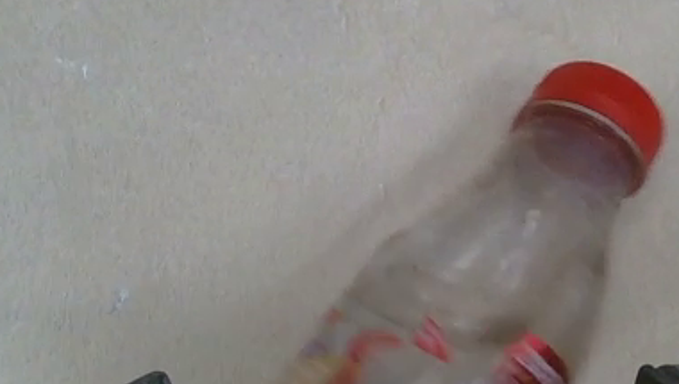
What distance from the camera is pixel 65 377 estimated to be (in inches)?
7.67

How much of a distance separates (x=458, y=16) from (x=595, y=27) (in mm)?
48

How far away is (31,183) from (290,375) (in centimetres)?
8.0

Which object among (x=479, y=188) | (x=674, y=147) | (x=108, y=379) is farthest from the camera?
(x=674, y=147)

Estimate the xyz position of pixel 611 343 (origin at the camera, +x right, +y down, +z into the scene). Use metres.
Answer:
(0.085, 0.047, 0.229)

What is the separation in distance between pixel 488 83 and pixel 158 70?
9.4 cm

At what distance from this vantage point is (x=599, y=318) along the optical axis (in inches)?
9.00

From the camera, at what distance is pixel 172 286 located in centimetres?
20.4

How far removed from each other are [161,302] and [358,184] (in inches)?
2.40

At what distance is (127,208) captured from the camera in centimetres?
20.5

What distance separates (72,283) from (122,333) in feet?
0.056

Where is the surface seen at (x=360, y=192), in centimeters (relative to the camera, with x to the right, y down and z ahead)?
(0.6, 0.0, 21.9)

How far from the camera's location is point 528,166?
21.0 cm

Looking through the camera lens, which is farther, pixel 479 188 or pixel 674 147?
pixel 674 147

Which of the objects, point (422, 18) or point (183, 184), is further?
point (422, 18)

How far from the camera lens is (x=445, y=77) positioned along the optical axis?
231 mm

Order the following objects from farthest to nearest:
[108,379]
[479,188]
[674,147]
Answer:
[674,147] → [479,188] → [108,379]

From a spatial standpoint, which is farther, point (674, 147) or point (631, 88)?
point (674, 147)

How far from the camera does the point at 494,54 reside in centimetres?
23.6

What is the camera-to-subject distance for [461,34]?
0.771 ft

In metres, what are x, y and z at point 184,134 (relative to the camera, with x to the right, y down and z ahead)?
(-0.039, -0.014, 0.211)

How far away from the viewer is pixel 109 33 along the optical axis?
0.212 metres

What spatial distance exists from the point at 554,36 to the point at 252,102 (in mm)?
98
